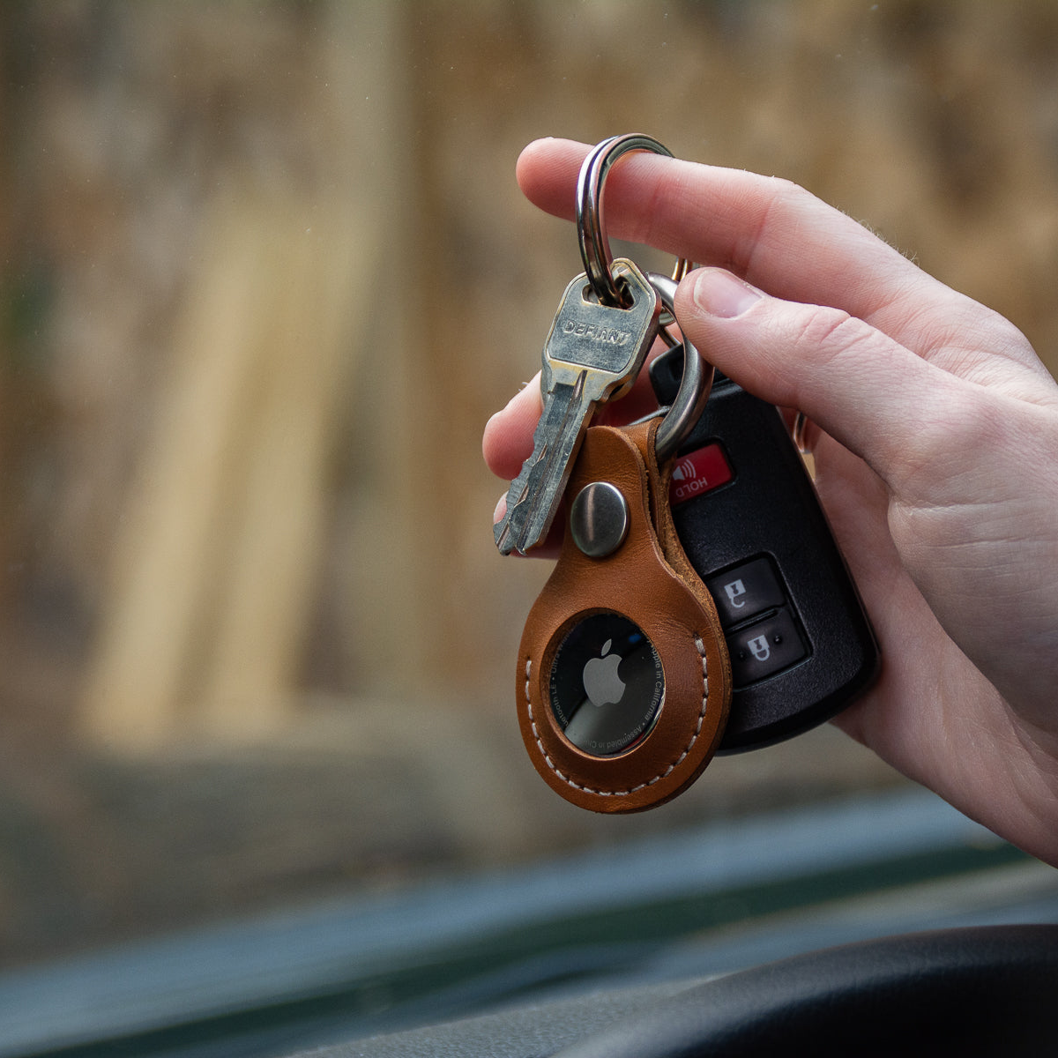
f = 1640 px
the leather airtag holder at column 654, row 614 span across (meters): 0.04
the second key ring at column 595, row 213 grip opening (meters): 0.03
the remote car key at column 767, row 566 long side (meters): 0.07
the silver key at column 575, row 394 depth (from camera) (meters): 0.29
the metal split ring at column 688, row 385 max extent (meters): 0.03
